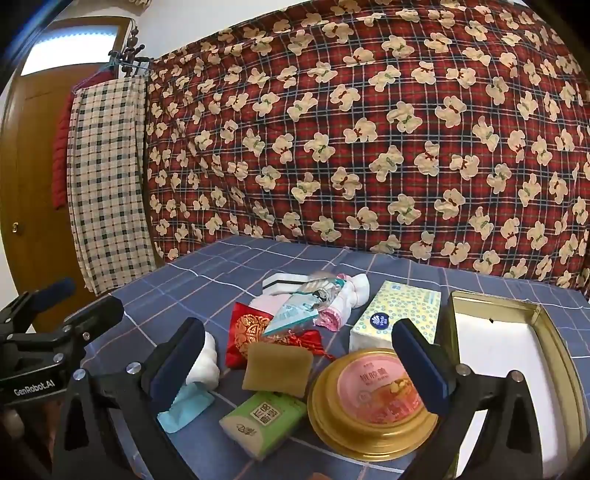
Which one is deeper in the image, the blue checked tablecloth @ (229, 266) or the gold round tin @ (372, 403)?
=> the blue checked tablecloth
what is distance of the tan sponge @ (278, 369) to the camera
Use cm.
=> 17.9 cm
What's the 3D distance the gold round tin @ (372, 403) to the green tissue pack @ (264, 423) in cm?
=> 9.1 cm
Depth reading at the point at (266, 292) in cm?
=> 35.0 cm
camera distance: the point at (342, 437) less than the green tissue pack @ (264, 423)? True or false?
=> true
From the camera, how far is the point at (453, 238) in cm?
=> 44.3 cm
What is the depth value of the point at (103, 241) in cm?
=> 72.4 cm
